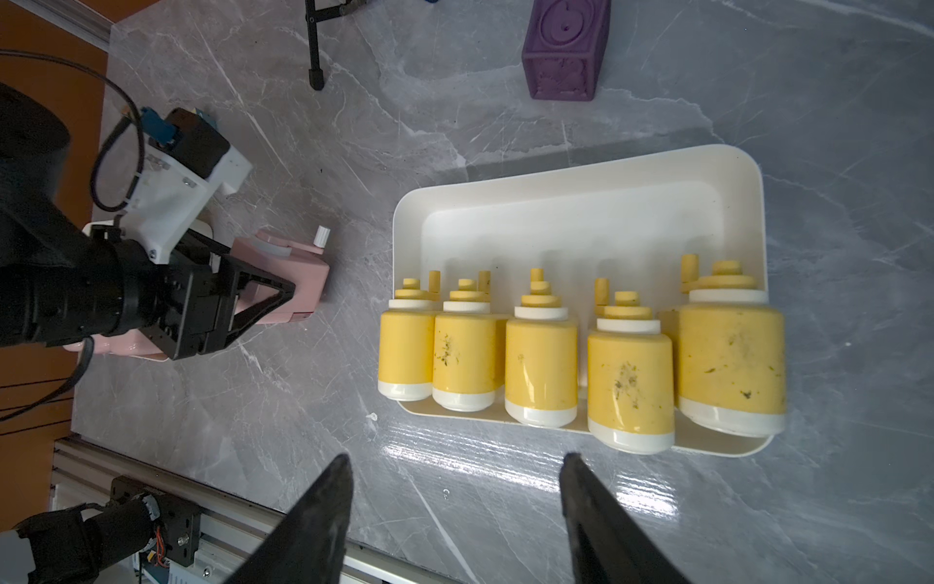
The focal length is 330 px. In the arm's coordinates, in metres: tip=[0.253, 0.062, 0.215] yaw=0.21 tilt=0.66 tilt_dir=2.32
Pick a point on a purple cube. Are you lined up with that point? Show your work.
Purple cube: at (569, 25)
Going straight down, the gripper lands at: (528, 391)
Offset right in the image ≈ 0.028 m
Offset up in the image ≈ 0.245 m
Image right, in the arm's axes = (cos(yaw), sin(yaw)) = (cos(0.21), sin(0.21)) = (0.978, 0.208)
Image up, in the arm's axes = (-sin(yaw), cos(yaw)) = (-0.208, 0.978)
Move = offset right × image right + offset up × image up = 0.028 × (0.978, 0.208) + 0.245 × (-0.208, 0.978) = (-0.024, 0.245) m
Target = tip + move = (0.253, 0.062) + (-0.024, 0.245) = (0.229, 0.307) m
Distance to move = √((-0.024)² + 0.245²) = 0.246 m
Lined up (within 0.02 m)? 0.246 ≥ 0.02, so no
